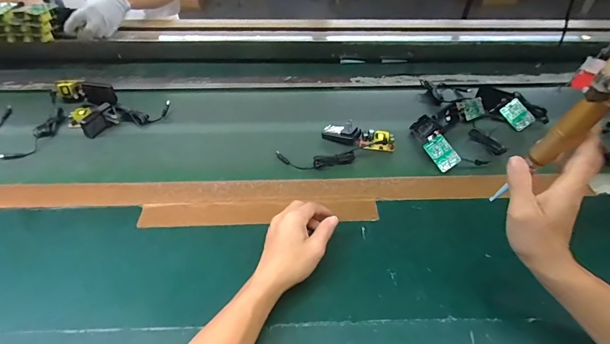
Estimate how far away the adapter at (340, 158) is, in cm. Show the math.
Opposite edges: (276, 156), (393, 135)
Actual size ~ 21.9 cm
Apparent size = sqrt((393 - 276)**2 + (156 - 135)**2) = 119 px
Focal length ~ 350 px
Distance = focal length * actual size / apparent size = 350 * 21.9 / 119 = 64.4 cm
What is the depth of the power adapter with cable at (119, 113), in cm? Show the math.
Opposite edges: (69, 122), (167, 113)
Actual size ~ 19.9 cm
Apparent size = sqrt((167 - 69)**2 + (122 - 113)**2) = 98 px
Distance = focal length * actual size / apparent size = 350 * 19.9 / 98 = 71.1 cm
